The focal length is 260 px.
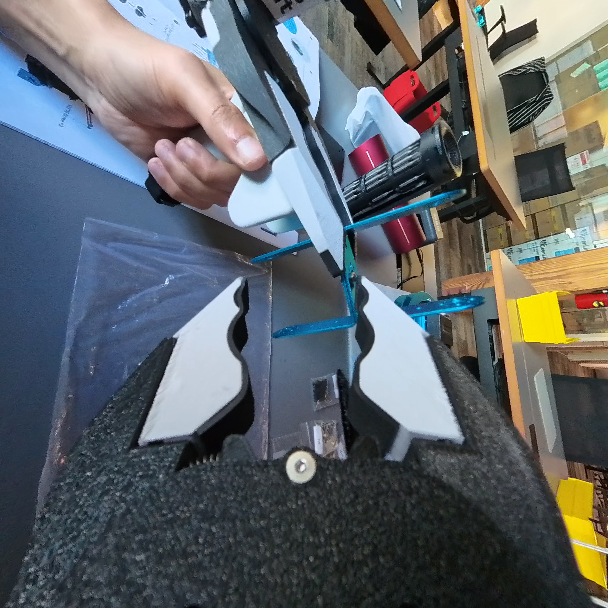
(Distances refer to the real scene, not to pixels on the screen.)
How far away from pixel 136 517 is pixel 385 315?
0.089 meters

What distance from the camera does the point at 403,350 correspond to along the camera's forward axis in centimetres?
8.5

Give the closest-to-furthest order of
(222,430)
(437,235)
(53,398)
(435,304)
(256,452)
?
1. (222,430)
2. (435,304)
3. (53,398)
4. (256,452)
5. (437,235)

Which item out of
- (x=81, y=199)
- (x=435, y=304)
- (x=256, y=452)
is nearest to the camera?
(x=435, y=304)

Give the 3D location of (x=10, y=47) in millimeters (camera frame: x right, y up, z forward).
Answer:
(-219, 191, 190)

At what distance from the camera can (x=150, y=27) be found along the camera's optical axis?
254 mm

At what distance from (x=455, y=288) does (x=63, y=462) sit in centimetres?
279.6

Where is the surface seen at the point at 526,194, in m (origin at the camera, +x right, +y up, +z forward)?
(1.619, 0.793, 1.854)

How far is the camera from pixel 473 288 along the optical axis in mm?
2331

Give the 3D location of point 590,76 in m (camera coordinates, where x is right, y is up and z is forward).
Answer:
(3.604, 2.859, 3.209)

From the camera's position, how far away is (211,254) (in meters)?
0.266

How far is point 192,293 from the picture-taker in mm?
247

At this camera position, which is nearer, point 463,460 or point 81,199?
point 463,460

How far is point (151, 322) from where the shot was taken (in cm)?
22.2

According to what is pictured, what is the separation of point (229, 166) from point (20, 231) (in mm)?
155

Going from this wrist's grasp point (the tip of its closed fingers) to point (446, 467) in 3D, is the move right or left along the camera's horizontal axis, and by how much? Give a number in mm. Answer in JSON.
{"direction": "right", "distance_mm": 31}

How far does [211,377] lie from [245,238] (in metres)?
0.244

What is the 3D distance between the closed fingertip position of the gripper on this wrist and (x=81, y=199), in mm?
196

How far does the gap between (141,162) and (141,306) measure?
13.5 centimetres

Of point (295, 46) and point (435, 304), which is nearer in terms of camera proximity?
point (435, 304)

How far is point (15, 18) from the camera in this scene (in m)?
0.160

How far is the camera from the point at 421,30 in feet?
10.265

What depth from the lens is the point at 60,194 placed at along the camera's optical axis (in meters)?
0.196

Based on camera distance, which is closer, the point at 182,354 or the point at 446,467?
the point at 446,467

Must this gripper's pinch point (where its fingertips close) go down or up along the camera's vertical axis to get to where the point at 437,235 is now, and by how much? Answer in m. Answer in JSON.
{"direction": "up", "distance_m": 0.122}

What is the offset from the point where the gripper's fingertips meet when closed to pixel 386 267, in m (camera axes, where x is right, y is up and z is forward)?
(0.156, 0.054, 0.329)

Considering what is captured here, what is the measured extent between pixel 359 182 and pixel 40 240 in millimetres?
310
